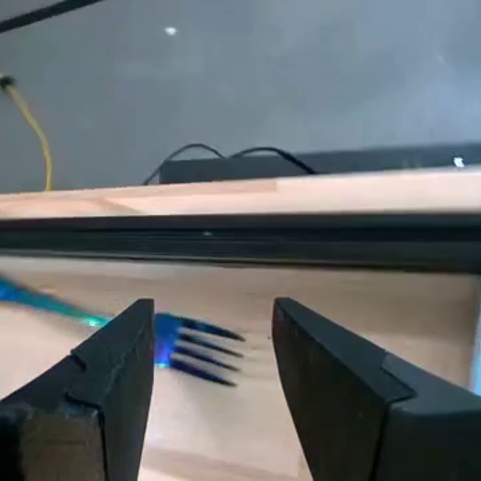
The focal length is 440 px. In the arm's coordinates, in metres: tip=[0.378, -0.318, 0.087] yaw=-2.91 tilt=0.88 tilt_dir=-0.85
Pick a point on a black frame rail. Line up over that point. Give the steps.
Black frame rail: pixel (209, 239)
Spot straight below the gripper: (305, 357)
Offset right in the image ≈ -0.034 m
Offset up in the image ≈ 0.052 m
Image right, in the arm's axes = (cos(yaw), sin(yaw)) = (cos(-2.91), sin(-2.91)) = (-0.973, -0.230)
Image up, in the arm's axes = (-sin(yaw), cos(yaw)) = (0.230, -0.973)
Move = offset right × image right + offset up × image up = -0.034 × (-0.973, -0.230) + 0.052 × (0.230, -0.973) = (0.045, -0.043) m
Target = tip + move = (0.378, -0.318) + (0.045, -0.043) = (0.423, -0.361) m
Distance to move = √(0.045² + (-0.043)²) = 0.062 m
Lined up to begin with (within 0.02 m)? 0.062 ≥ 0.02, so no
